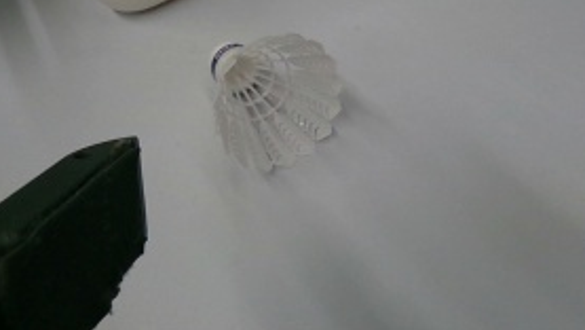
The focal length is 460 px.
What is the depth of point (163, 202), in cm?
22.1
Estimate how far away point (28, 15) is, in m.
0.346
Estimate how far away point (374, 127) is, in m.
0.230
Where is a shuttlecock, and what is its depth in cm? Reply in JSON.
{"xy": [275, 98], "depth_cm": 24.7}
